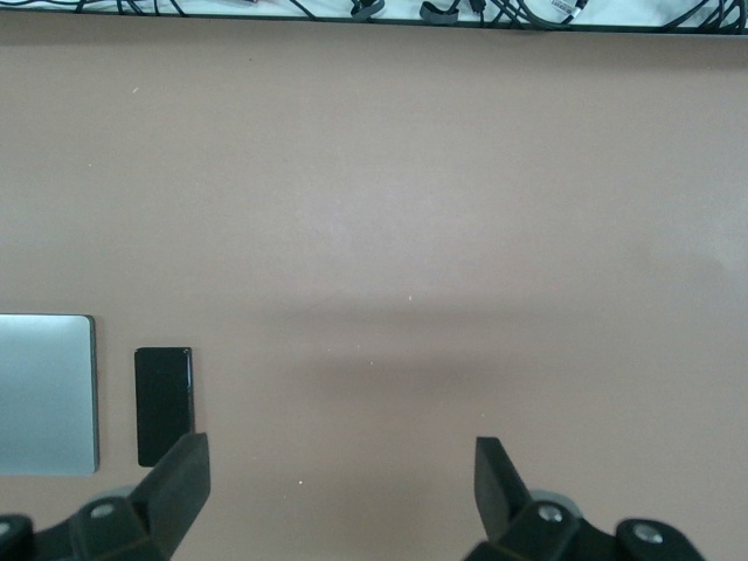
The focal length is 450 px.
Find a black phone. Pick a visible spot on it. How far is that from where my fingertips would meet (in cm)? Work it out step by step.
Where the fingertips would meet: at (347, 447), depth ~ 16.4 cm
Black phone: at (161, 367), depth ~ 58.0 cm
Ahead = object depth - fingertip depth = 58.0 - 16.4 = 41.6 cm
Right of the fingertips ~ -26.7 cm
Down from the fingertips ~ 5.0 cm
Distance = sqrt(ahead**2 + right**2 + down**2) = sqrt(41.6**2 + (-26.7)**2 + 5.0**2) = 49.7 cm
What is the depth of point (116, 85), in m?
0.562
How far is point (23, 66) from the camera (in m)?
0.561
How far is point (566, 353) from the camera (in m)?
0.582
